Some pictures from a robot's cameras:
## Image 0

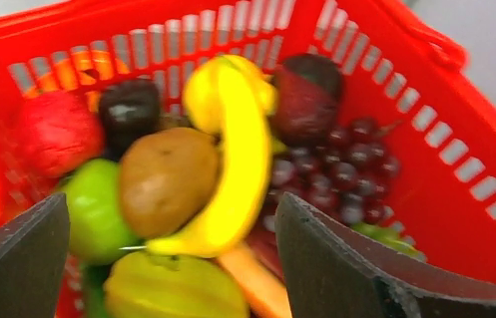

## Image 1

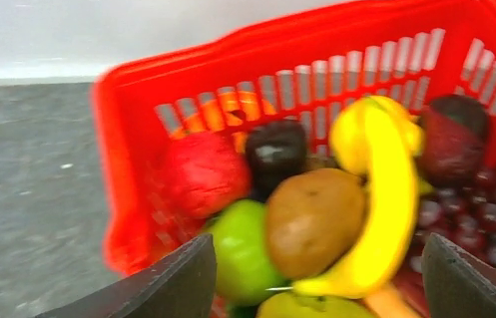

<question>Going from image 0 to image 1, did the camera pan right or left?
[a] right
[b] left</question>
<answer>b</answer>
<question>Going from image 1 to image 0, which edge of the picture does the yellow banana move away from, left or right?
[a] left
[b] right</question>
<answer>b</answer>
